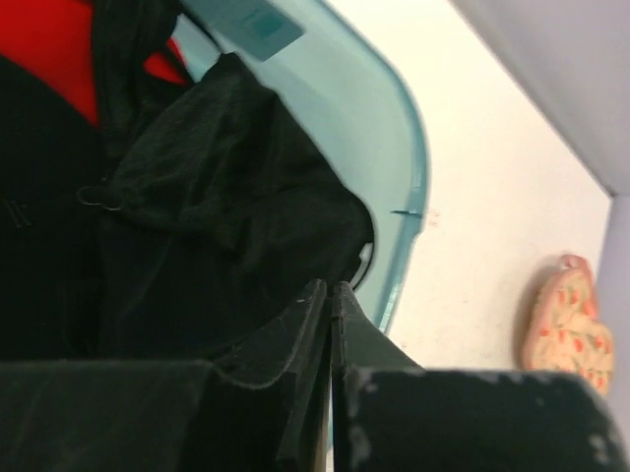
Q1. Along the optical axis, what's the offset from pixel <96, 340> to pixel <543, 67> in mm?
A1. 353

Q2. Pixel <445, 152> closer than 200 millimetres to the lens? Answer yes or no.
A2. No

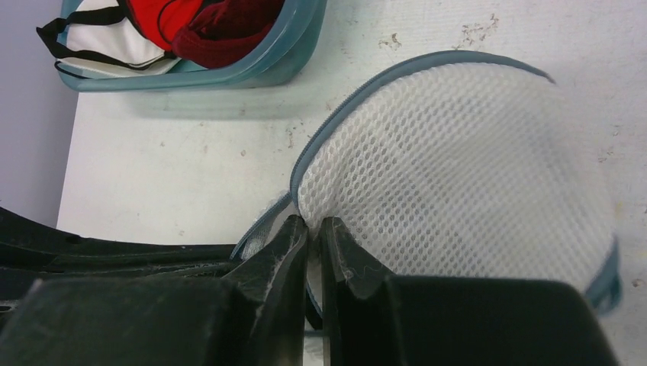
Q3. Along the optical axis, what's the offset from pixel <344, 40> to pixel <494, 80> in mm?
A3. -179

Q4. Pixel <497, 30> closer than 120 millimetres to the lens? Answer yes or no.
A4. No

